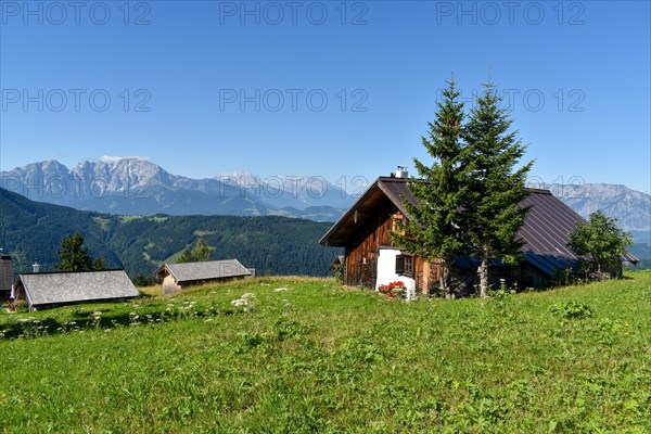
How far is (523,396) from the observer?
20.6 ft

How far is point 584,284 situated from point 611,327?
1185cm

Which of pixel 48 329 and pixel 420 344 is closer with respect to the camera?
pixel 420 344

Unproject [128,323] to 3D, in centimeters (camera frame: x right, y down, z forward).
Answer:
(-795, 432, 1688)

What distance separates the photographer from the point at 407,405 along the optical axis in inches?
247

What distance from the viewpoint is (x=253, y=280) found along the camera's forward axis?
3706 centimetres

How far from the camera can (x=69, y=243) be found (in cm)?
7469

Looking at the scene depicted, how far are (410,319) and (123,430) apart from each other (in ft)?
26.5

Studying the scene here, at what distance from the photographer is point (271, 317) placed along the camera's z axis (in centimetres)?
1369

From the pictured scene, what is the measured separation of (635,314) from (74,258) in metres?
82.8

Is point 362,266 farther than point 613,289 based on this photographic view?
Yes

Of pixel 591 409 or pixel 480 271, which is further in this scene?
pixel 480 271

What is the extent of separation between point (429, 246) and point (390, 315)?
7.57 meters

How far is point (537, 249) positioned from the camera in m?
25.0

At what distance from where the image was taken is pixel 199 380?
7809 millimetres

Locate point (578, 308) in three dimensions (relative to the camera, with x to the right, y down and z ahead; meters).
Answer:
(6.66, 2.41, 10.98)

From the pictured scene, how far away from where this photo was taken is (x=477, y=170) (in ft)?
63.4

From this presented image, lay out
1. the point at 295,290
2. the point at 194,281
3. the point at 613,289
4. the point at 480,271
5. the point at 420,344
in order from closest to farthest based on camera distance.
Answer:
the point at 420,344
the point at 613,289
the point at 480,271
the point at 295,290
the point at 194,281

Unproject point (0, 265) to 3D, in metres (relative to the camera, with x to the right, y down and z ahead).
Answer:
(-57.29, 8.51, 73.69)

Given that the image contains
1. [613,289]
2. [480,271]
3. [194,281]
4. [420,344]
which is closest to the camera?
[420,344]

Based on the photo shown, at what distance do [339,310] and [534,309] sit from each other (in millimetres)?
6556

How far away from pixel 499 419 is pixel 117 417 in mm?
5757

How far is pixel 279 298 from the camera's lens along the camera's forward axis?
2283 cm
